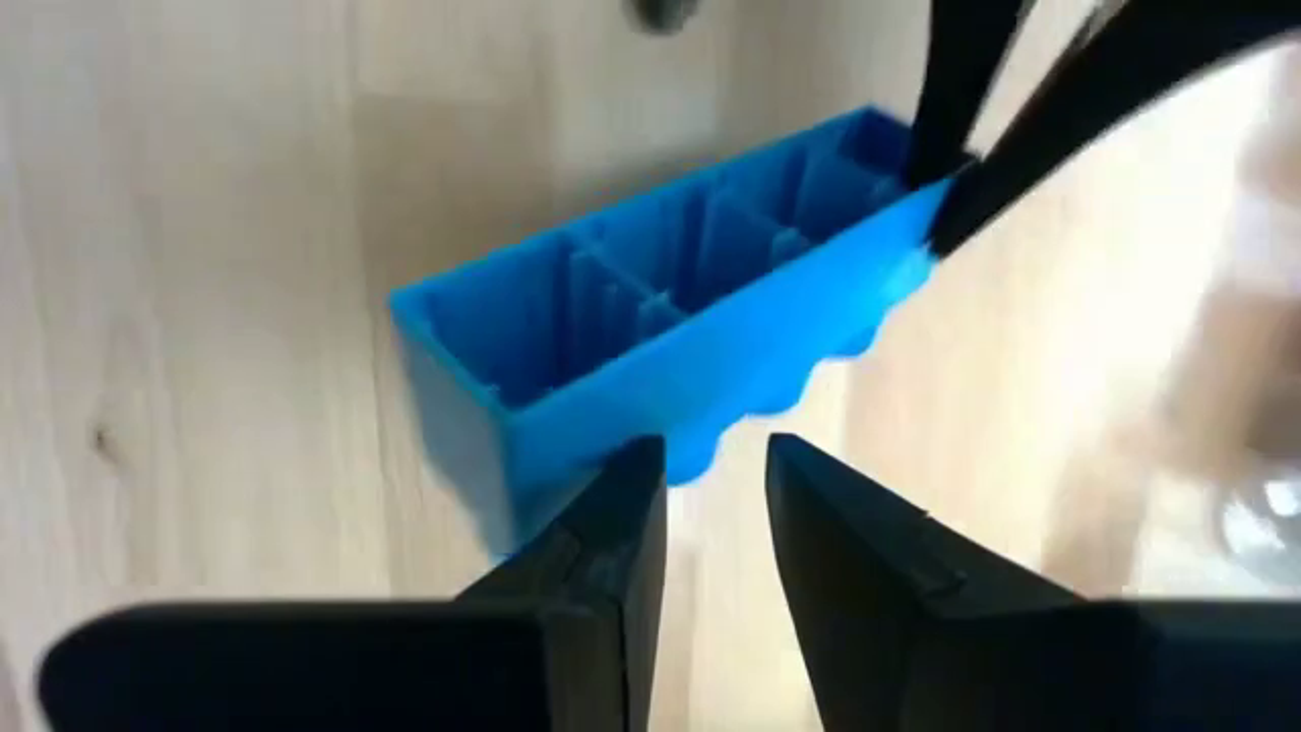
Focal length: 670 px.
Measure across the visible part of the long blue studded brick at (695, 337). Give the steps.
True span ~ 4.6 cm
Endpoints: (641, 196), (729, 424)
Span in the image = sqrt((729 - 641)**2 + (424 - 196)**2) = 244 px
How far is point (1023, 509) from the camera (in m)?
0.244
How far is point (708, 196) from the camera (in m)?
0.132
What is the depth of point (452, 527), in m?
0.194
